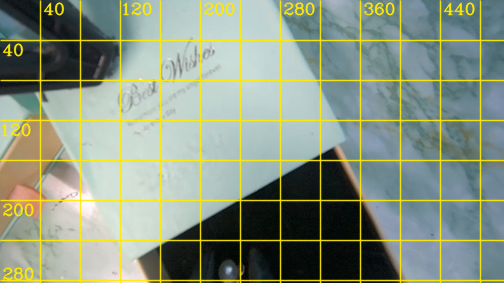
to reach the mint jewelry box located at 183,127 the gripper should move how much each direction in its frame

left by 15 mm / up by 50 mm / forward by 15 mm

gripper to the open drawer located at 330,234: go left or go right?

right

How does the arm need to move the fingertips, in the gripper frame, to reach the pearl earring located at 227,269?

right by 1 mm / down by 1 mm / back by 1 mm

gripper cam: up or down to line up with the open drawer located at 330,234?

up

